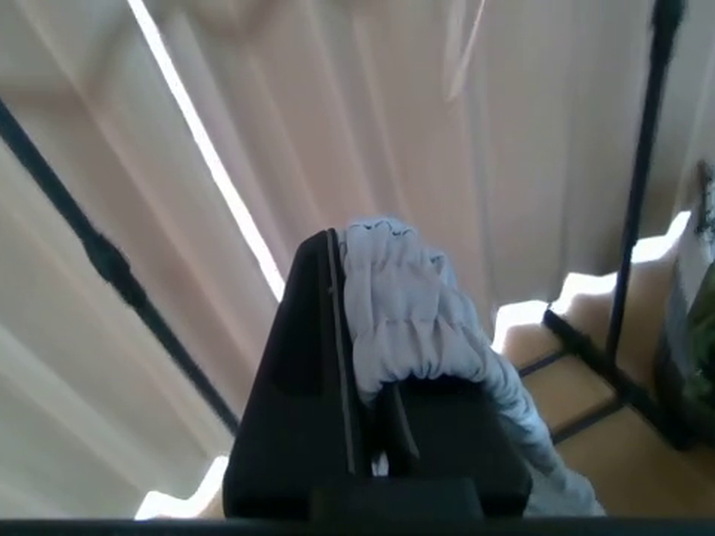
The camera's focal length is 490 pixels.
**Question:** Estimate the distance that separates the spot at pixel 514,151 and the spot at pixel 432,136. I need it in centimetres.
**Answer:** Best guess: 19.5 cm.

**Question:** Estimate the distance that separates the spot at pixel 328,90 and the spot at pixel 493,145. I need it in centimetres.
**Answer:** Best guess: 35.9 cm.

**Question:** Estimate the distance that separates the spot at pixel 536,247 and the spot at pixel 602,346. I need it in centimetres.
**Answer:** Best guess: 28.4 cm.

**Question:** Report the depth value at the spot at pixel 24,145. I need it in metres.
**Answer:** Somewhere near 0.399 m.

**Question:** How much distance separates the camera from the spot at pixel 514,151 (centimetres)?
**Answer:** About 93.1 cm.

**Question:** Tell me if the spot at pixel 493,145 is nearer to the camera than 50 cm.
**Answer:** No

